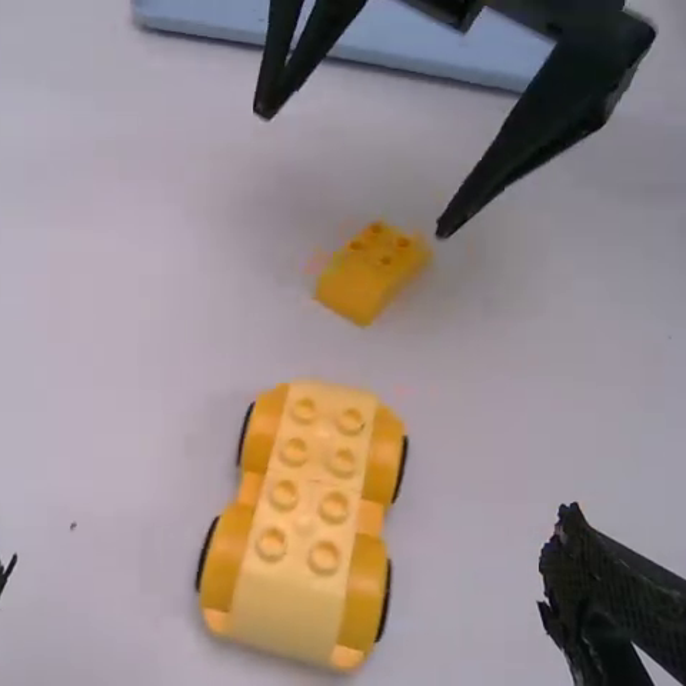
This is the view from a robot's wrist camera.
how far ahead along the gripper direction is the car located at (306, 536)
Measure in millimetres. Approximately 57 mm.
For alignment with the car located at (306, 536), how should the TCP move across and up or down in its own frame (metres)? The gripper should go 0.012 m to the right and 0.053 m down.
